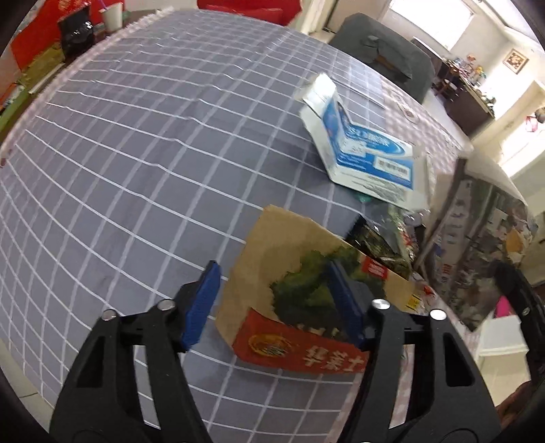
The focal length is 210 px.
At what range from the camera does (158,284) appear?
5.47 inches

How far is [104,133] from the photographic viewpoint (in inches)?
6.84

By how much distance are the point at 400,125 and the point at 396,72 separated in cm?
72.4

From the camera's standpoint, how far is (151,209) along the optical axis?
159 mm

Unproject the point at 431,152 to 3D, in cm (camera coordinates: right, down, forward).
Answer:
(29.2, -10.7, 29.8)

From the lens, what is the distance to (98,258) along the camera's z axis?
13.0 cm

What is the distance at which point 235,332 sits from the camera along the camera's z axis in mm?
113

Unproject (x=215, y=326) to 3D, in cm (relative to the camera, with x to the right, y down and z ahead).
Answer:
(-4.4, 8.8, 13.7)

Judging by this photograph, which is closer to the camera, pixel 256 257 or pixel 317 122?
pixel 256 257

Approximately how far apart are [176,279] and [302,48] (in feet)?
1.46

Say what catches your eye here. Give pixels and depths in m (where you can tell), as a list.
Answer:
- blue-and-white box [361, 150]: 0.230 m
- counter [119, 153]: 0.170 m
- folded newspaper [477, 239]

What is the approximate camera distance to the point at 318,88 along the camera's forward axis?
196 millimetres

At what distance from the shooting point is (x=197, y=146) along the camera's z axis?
192 mm

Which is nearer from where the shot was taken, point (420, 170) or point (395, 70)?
point (420, 170)

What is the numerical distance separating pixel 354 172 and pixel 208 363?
22.7 cm

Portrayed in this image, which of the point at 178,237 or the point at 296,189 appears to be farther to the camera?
the point at 296,189

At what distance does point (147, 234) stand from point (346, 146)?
23.1 cm

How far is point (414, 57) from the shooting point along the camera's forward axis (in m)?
0.59
